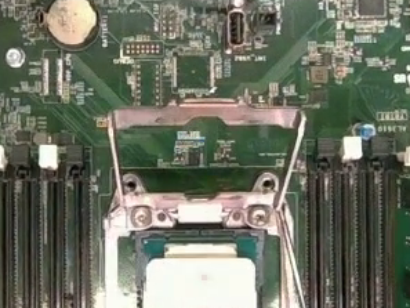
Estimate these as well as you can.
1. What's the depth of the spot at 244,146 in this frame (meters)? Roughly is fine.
0.22
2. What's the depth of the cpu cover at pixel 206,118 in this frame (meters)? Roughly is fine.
0.22
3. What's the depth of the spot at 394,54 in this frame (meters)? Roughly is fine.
0.23
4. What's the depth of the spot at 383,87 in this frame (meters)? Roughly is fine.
0.23
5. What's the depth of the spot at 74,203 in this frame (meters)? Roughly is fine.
0.22
